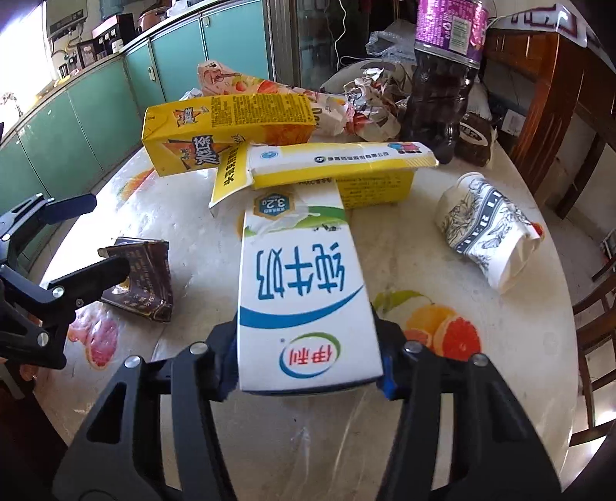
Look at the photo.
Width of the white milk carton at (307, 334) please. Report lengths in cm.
~4.9 cm.
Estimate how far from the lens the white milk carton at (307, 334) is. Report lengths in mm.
~79 mm.
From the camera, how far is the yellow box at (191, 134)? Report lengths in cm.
~13.5 cm.
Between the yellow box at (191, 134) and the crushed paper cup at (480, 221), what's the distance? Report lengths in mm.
~205 mm.
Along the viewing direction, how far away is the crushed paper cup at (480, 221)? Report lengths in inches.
~5.1 in.
